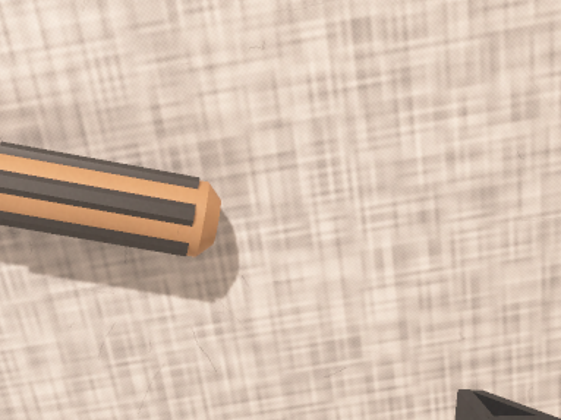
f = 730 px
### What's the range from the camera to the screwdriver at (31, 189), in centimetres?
About 13.3 cm from the camera.

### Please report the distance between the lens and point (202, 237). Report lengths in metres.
It's roughly 0.141 m from the lens.

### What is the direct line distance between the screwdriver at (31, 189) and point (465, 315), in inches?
Around 3.9 in.

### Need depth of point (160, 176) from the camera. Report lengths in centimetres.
Roughly 14.1 cm from the viewpoint.

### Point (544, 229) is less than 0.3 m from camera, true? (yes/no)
Yes

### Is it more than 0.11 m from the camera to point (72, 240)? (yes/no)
Yes

